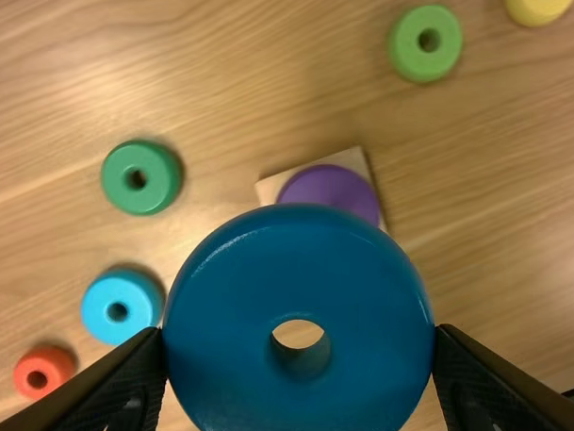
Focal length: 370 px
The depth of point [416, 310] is 8 centimeters.
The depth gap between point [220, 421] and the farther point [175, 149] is 21 centimeters.
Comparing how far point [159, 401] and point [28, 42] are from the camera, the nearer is point [159, 401].
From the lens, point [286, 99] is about 29 centimeters away.
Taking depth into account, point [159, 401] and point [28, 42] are 31 centimeters apart.
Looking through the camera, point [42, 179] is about 29 centimeters away.
